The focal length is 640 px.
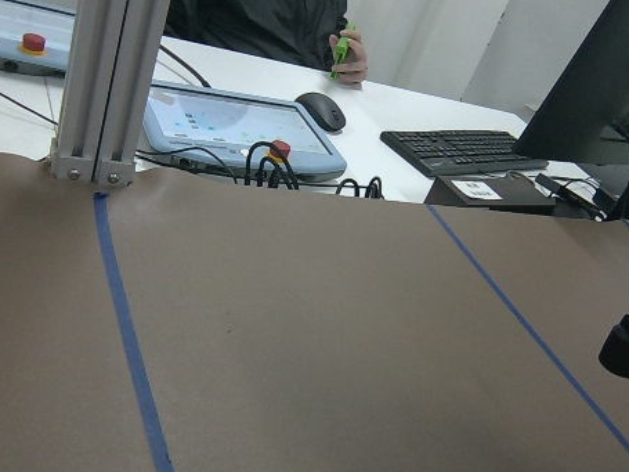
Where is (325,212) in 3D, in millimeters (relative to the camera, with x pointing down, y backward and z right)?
(-25, -695, 12)

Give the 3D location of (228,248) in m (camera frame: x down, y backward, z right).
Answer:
(0.011, -0.580, -0.076)

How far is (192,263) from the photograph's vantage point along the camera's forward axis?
1.783 ft

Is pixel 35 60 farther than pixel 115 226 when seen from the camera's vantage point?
Yes

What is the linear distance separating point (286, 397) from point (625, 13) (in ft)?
2.45

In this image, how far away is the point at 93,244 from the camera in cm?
52.2

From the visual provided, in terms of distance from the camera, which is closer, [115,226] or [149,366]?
[149,366]

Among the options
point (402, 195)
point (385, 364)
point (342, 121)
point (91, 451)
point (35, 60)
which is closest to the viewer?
point (91, 451)

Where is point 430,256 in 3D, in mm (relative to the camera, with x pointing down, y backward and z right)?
(23, -695, 127)

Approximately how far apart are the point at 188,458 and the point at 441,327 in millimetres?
286

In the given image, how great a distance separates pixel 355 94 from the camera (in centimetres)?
138.1

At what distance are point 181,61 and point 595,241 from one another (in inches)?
30.32

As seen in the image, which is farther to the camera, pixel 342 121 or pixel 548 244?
pixel 342 121

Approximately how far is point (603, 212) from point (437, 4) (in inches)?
57.54

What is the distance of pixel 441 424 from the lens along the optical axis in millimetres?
484

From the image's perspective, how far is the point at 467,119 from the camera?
152.7cm

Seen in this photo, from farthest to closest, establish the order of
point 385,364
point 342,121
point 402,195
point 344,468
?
point 342,121 → point 402,195 → point 385,364 → point 344,468

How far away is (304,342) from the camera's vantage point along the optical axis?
511 mm

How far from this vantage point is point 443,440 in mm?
471

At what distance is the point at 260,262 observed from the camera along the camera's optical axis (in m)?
0.58

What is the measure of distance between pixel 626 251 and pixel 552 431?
1.583 feet

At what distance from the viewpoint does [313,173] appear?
3.109 ft

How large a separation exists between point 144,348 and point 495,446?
273 millimetres
